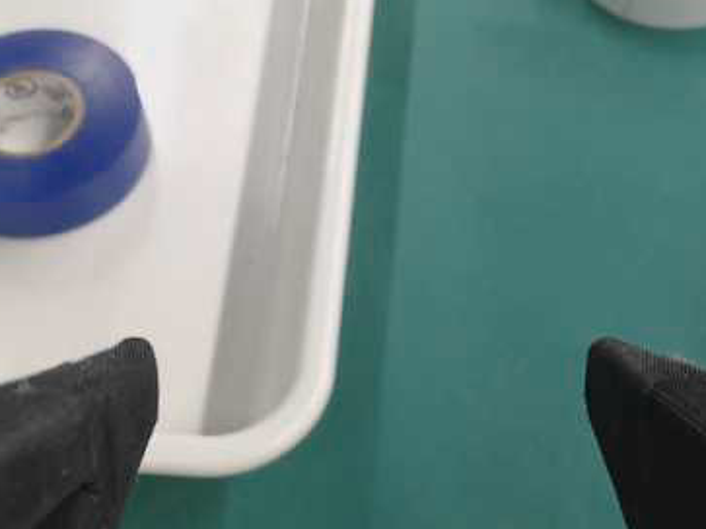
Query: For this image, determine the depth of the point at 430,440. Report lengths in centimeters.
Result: 36 centimeters.
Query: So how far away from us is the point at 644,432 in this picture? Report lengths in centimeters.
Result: 14 centimeters.
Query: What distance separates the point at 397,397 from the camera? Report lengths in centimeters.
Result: 37 centimeters.
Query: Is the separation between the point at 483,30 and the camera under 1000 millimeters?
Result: Yes.
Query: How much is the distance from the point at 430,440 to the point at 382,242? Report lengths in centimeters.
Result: 7 centimeters.
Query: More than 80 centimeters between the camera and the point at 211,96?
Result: No.
